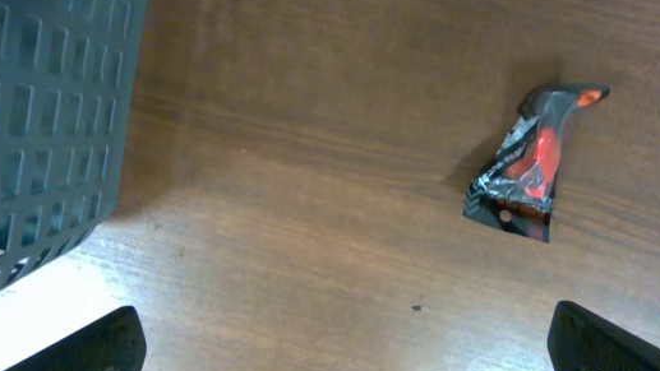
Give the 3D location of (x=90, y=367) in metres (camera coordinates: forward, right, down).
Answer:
(0.078, -0.044, 0.034)

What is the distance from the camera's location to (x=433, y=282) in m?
0.363

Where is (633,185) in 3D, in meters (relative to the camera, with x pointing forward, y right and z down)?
(0.339, 0.260, 0.000)

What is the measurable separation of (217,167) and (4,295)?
0.240 m

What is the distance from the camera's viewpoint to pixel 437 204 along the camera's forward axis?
35.7 centimetres

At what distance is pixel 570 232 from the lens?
1.142 ft

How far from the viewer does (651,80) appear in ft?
1.083

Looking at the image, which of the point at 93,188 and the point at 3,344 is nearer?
the point at 93,188

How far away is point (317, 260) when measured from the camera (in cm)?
37.1

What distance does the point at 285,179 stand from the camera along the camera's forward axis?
1.203 feet

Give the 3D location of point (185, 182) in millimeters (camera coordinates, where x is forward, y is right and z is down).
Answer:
(375, -128, -2)

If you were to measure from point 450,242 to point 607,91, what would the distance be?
174mm

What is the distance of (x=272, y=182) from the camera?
1.208ft

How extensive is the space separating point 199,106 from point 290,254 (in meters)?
0.153

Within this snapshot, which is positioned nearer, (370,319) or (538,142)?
(538,142)

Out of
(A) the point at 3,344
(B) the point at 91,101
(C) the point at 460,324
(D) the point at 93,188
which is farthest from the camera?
(A) the point at 3,344

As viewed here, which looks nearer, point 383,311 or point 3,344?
point 383,311

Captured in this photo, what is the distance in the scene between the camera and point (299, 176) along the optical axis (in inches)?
14.39

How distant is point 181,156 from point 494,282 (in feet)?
0.977

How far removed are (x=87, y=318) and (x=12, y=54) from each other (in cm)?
27.1

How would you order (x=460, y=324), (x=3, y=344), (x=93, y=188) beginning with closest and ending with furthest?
(x=93, y=188)
(x=460, y=324)
(x=3, y=344)

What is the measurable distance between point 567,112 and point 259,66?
0.828ft

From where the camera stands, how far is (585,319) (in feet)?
0.271
